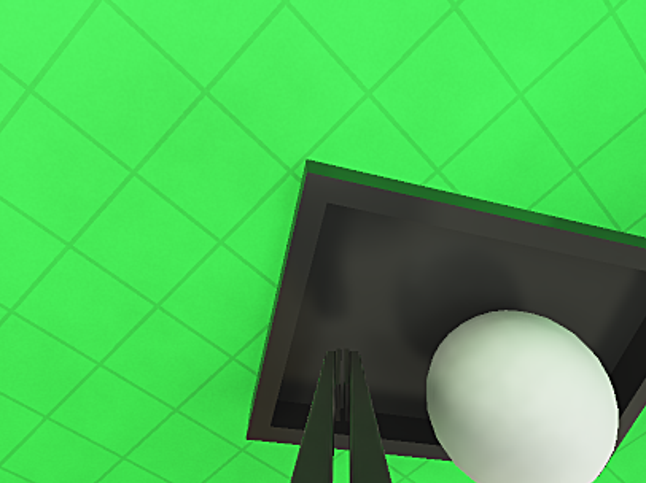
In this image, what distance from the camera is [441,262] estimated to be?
0.388ft

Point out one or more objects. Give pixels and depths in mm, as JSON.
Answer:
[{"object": "ball", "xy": [522, 405], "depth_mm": 89}, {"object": "tray", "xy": [449, 282], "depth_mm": 121}]

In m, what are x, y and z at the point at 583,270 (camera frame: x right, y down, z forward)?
(0.079, 0.009, 0.122)

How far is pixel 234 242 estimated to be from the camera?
11.6 centimetres

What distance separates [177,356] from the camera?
5.15 inches

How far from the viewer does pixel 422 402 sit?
14.0 centimetres

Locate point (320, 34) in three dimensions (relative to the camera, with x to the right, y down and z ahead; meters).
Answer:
(0.000, -0.048, 0.096)

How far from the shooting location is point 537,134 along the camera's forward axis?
10.7 centimetres

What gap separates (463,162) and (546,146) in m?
0.023

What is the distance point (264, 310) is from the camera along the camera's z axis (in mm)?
126

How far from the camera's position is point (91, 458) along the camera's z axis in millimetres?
146

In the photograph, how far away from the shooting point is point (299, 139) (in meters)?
0.106
